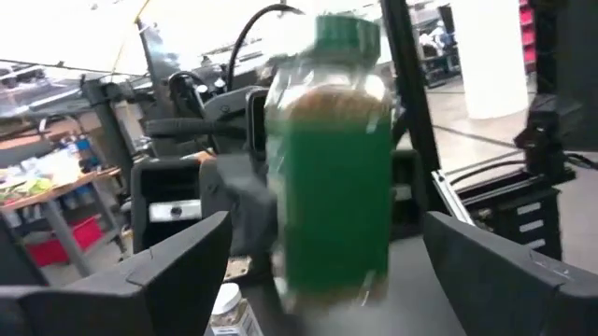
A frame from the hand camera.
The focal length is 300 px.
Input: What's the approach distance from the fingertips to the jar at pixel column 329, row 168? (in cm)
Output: Approx. 0.7 centimetres
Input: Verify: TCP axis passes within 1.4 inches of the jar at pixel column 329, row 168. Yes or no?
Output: Yes
